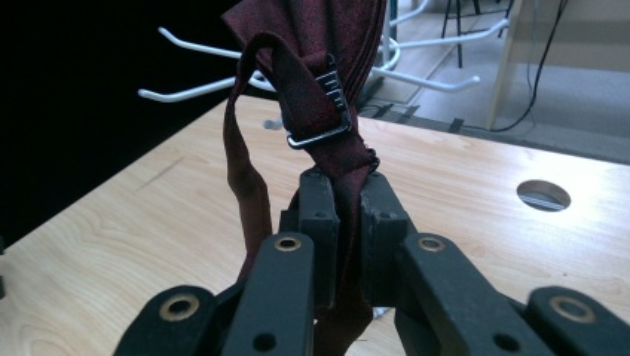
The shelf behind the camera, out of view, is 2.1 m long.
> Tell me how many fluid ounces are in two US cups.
16 US fluid ounces.
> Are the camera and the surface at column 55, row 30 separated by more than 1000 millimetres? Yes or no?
No.
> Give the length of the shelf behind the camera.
The shelf behind the camera is 2.1 m long.
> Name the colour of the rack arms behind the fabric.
The rack arms are white.
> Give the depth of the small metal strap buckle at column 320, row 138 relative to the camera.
About 96 millimetres.
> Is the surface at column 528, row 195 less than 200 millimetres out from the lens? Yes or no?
No.
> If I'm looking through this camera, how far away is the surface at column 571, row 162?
About 379 millimetres.
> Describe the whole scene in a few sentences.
A black two-jawed gripper is holding a dark red fabric item with a strap and a metal buckle above a light wood tabletop. Behind it is a rack with several white arms, and the tabletop has a round hole on the right. The area to the left is very dark, and a grey floor is visible in the background.
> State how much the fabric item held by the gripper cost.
Can't tell from the photo.
